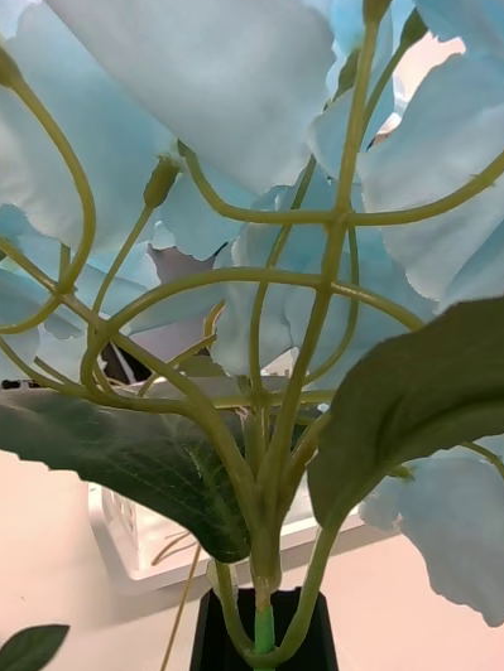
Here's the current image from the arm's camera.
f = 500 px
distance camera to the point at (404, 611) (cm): 48
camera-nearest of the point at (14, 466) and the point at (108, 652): point at (108, 652)
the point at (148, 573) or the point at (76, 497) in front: point at (148, 573)
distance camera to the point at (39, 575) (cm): 58
